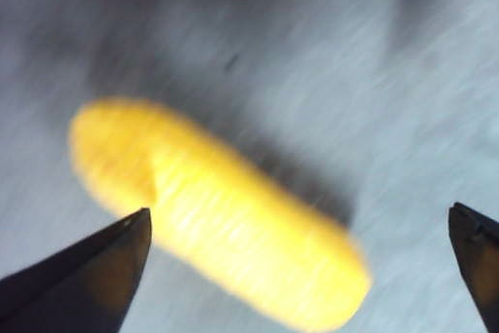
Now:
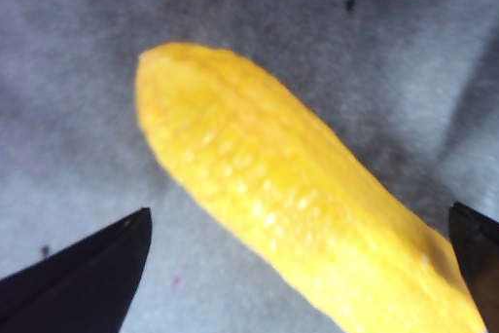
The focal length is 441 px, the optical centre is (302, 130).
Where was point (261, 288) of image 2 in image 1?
[194, 295]
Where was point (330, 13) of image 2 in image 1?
[216, 69]
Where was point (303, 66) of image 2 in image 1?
[202, 110]
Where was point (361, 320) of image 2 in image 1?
[267, 292]
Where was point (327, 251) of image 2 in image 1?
[232, 241]
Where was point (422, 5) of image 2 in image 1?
[283, 56]
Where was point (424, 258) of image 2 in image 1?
[307, 237]
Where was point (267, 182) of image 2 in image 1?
[179, 196]
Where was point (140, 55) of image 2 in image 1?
[71, 118]
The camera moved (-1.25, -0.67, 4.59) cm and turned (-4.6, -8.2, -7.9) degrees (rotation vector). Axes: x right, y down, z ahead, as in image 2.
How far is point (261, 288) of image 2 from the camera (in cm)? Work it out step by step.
Same point in image 1: (194, 295)
Lens distortion: small
With the camera's turn undone = (194, 295) rotated by (4.6, 8.2, 7.9) degrees = (243, 241)
Shift in y = 241 - 288 = -47 px
Pixels from centre = 241 - 130 = 111 px
Depth = (focal length * move down - pixels from centre * move ahead) / shift = (441 * (-0.67) - 111 * 4.59) / (-47) = (-295.47 - 509.49) / (-47) = -804.96 / (-47) = 17.1 cm
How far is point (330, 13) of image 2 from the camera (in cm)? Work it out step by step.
Same point in image 1: (216, 69)
Lens distortion: small
With the camera's turn undone = (216, 69) rotated by (4.6, 8.2, 7.9) degrees = (291, 27)
Shift in x = 291 - 330 = -39 px
Pixels from centre = 291 - 302 = -11 px
Depth = (focal length * move right - pixels from centre * move ahead) / shift = (441 * (-1.25) - (-11) * 4.59) / (-39) = (-551.25 - (-50.49)) / (-39) = -500.76 / (-39) = 12.8 cm
